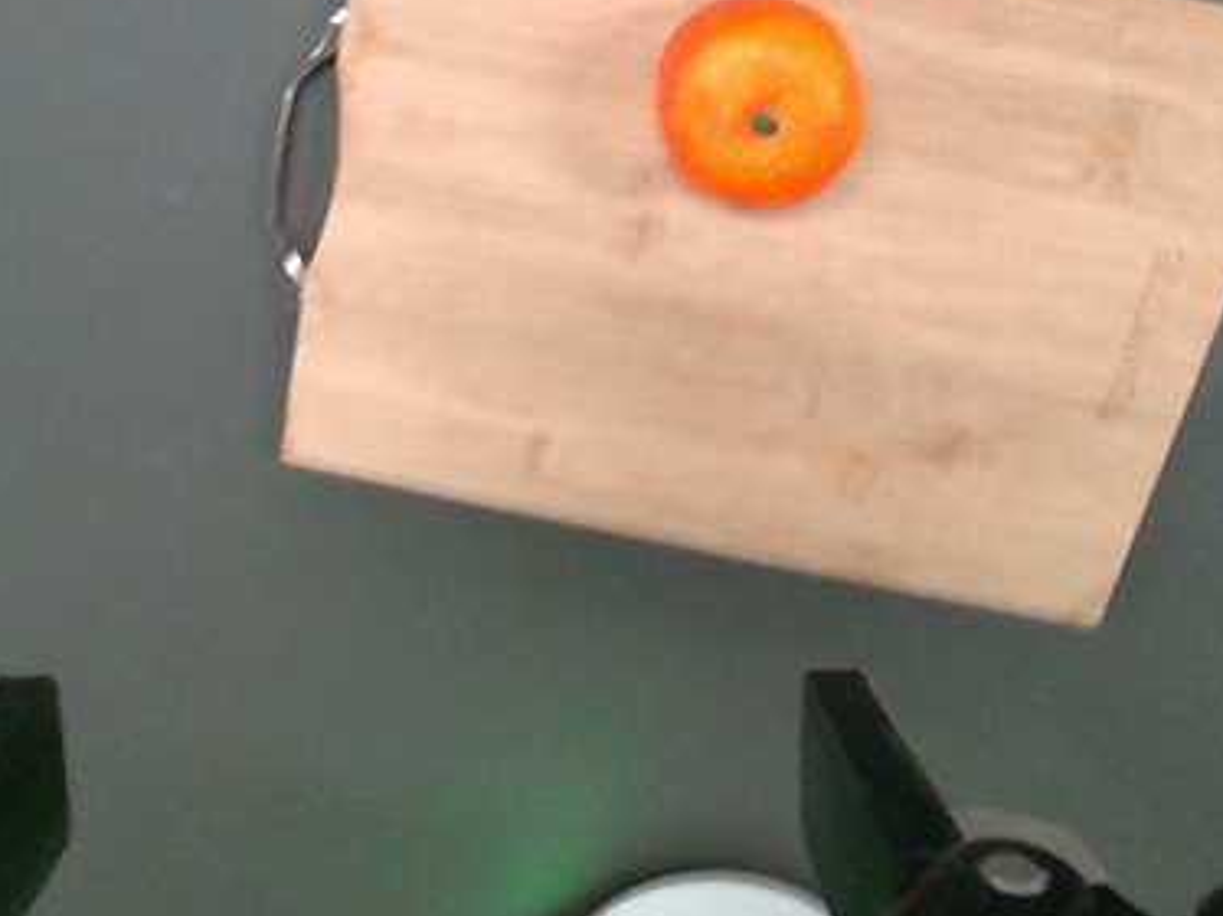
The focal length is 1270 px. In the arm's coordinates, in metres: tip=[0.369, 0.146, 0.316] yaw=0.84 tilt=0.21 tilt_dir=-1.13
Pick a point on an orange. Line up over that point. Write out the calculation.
Orange: pixel (757, 73)
Going straight down, the gripper lands at: (554, 211)
Offset right in the image ≈ 0.066 m
Offset up in the image ≈ 0.055 m
Image right, in the arm's axes = (cos(yaw), sin(yaw)) = (cos(0.84), sin(0.84)) = (0.667, 0.745)
Image up, in the arm's axes = (-sin(yaw), cos(yaw)) = (-0.745, 0.667)
Move = offset right × image right + offset up × image up = 0.066 × (0.667, 0.745) + 0.055 × (-0.745, 0.667) = (0.003, 0.086) m
Goal = tip + move = (0.369, 0.146) + (0.003, 0.086) = (0.372, 0.232) m
Length of the move = √(0.003² + 0.086²) = 0.086 m
Lined up before the move (within 0.02 m)? 0.086 ≥ 0.02, so no
